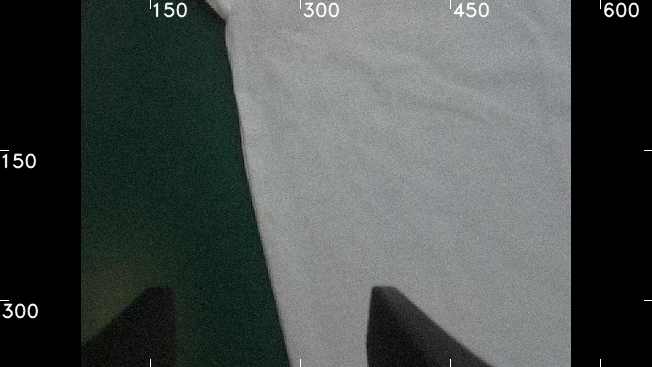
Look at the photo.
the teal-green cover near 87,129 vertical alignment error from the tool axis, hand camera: up 1.3 centimetres
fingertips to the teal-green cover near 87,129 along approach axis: 15.1 centimetres
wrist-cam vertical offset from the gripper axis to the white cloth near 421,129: up 1.7 centimetres
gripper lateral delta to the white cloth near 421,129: right 7.3 centimetres
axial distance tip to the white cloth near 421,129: 13.1 centimetres
